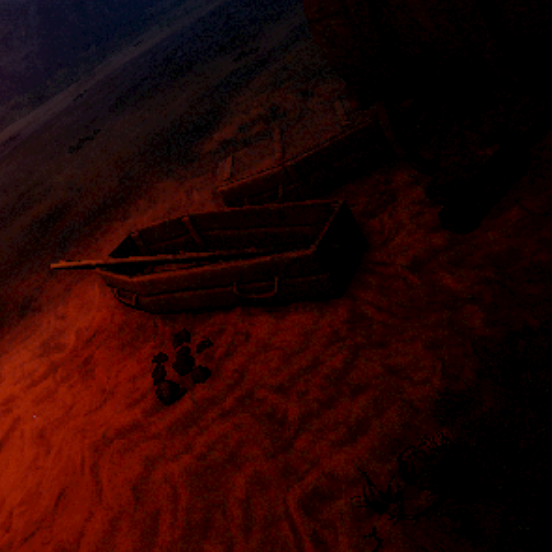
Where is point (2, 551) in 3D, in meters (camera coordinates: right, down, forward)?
(-1.39, 1.37, 3.11)

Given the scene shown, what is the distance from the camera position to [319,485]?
2.60 metres

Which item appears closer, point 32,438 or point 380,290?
point 380,290

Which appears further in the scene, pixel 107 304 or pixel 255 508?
pixel 107 304

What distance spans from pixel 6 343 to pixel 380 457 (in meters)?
3.74

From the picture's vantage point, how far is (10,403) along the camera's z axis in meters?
4.25

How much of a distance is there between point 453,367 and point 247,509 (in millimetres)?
1035

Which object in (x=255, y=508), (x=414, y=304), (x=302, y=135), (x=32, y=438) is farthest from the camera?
(x=302, y=135)

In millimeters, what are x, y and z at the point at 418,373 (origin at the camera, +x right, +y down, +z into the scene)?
(577, 384, 2818)

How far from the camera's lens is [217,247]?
4.59 meters

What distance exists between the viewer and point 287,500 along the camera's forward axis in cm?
259

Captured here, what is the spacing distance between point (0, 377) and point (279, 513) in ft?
9.87

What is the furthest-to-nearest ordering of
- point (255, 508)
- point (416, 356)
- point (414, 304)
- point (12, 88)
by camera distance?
point (12, 88), point (414, 304), point (416, 356), point (255, 508)

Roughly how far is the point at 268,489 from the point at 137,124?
8225mm

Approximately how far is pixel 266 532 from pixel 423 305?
129 cm

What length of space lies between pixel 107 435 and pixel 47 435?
56cm

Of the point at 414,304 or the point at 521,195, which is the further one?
the point at 521,195

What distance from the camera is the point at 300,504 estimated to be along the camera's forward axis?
8.44 feet

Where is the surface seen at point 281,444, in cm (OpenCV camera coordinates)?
(0, 72, 288)

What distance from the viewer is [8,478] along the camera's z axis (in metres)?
3.54

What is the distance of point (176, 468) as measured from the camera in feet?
9.83

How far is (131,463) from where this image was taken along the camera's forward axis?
125 inches

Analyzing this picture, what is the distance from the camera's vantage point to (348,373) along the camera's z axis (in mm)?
3006
